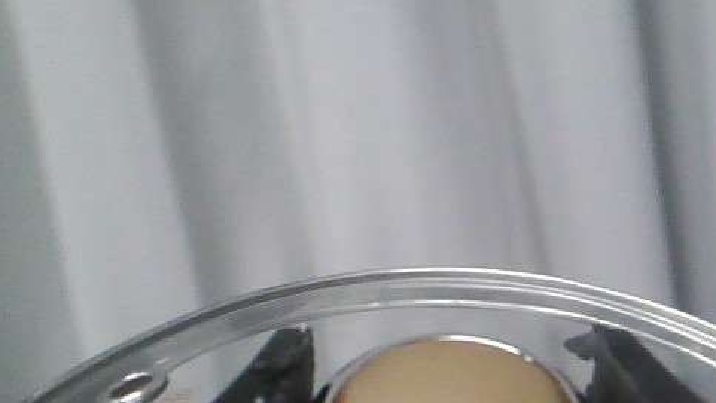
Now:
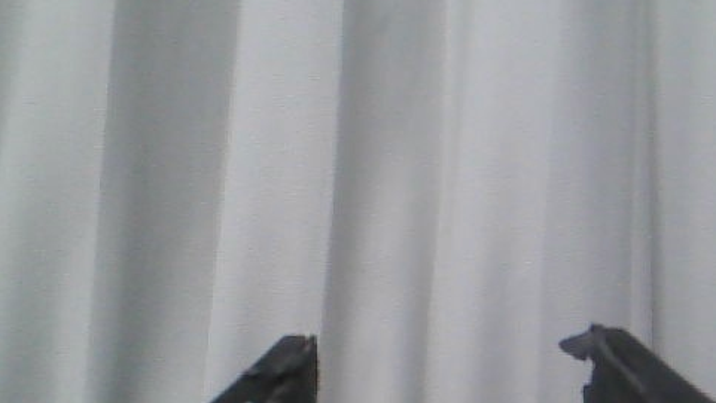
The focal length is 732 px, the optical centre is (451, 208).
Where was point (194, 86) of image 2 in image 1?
[0, 188]
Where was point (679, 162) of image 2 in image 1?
[551, 168]
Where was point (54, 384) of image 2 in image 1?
out of view
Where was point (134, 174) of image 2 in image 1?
out of view
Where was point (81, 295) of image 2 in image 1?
out of view
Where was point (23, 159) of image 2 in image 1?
out of view
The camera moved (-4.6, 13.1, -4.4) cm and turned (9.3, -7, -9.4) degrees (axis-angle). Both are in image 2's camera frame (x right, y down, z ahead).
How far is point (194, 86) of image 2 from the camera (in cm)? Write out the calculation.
Match in image 1: (0, 188)
Lens distortion: small
Without the rotation = (0, 188) rotated by (-9.3, 7, 9.4) degrees = (114, 242)
Disparity in y = 242 − 86 = 156 px
Pixels from centre = 242 − 208 = 34 px
Depth = (focal length × move down − pixels from centre × move ahead) / disparity = (732 × 13.1 − 34 × (-4.4)) / 156 = (9589.2 − (-149.6)) / 156 = 9738.8 / 156 = 62.4 cm
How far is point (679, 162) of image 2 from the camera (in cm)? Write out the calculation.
Match in image 1: (551, 168)
Lens distortion: small
Without the rotation = (551, 168) rotated by (-9.3, 7, 9.4) degrees = (640, 312)
Disparity in y = 312 − 162 = 150 px
Pixels from centre = 312 − 208 = 104 px
Depth = (focal length × move down − pixels from centre × move ahead) / disparity = (732 × 13.1 − 104 × (-4.4)) / 150 = (9589.2 − (-457.6)) / 150 = 10046.8 / 150 = 67.0 cm
